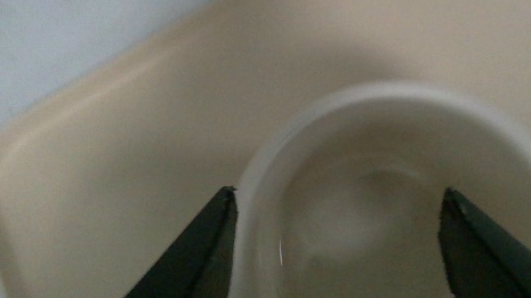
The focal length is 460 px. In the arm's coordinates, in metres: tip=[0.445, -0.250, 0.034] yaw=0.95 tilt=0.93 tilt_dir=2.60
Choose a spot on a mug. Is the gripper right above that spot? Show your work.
Mug: pixel (380, 260)
Going straight down, the gripper lands at: (326, 238)
Gap right in the image ≈ 0.022 m
Gap up in the image ≈ -0.009 m
Image right, in the arm's axes = (cos(yaw), sin(yaw)) = (cos(0.95), sin(0.95)) = (0.582, 0.813)
Image up, in the arm's axes = (-sin(yaw), cos(yaw)) = (-0.813, 0.582)
Move = gap right × image right + gap up × image up = 0.022 × (0.582, 0.813) + (-0.009) × (-0.813, 0.582) = (0.020, 0.013) m
Target = tip + move = (0.445, -0.250) + (0.020, 0.013) = (0.465, -0.237) m
Length of the move = √(0.020² + 0.013²) = 0.024 m
Lined up (within 0.02 m)? 0.024 ≥ 0.02, so no
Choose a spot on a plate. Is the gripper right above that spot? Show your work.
Plate: pixel (138, 112)
Going straight down, the gripper lands at: (326, 238)
Gap right in the image ≈ -0.092 m
Gap up in the image ≈ 0.060 m
Image right, in the arm's axes = (cos(yaw), sin(yaw)) = (cos(0.95), sin(0.95)) = (0.582, 0.813)
Image up, in the arm's axes = (-sin(yaw), cos(yaw)) = (-0.813, 0.582)
Move = gap right × image right + gap up × image up = -0.092 × (0.582, 0.813) + 0.060 × (-0.813, 0.582) = (-0.102, -0.040) m
Target = tip + move = (0.445, -0.250) + (-0.102, -0.040) = (0.343, -0.290) m
Length of the move = √((-0.102)² + (-0.040)²) = 0.110 m
Lined up (within 0.02 m)? 0.110 ≥ 0.02, so no
